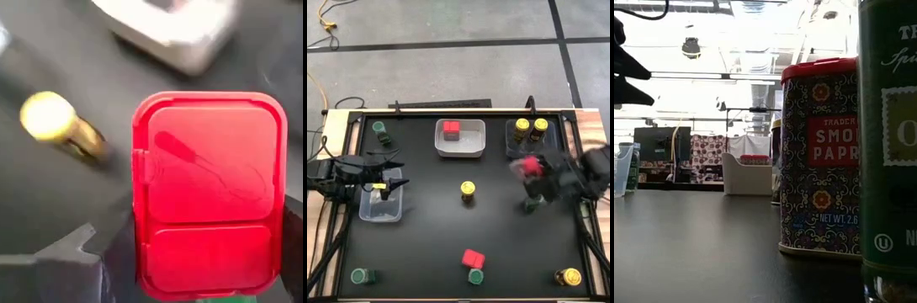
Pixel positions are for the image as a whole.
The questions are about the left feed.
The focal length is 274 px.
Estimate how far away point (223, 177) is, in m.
0.086
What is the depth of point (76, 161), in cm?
39.1
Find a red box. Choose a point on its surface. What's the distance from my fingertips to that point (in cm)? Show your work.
Where the fingertips would meet: at (204, 199), depth ≈ 10.9 cm
Red box: at (210, 194), depth ≈ 8.6 cm
Ahead = object depth - fingertip depth = 8.6 - 10.9 = -2.3 cm
Right of the fingertips ≈ 0.0 cm
Down from the fingertips ≈ -0.6 cm
Straight-line distance = sqrt(ahead^2 + right^2 + down^2) = sqrt((-2.3)^2 + 0.0^2 + (-0.6)^2) = 2.4 cm
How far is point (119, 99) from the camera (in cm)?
41.5
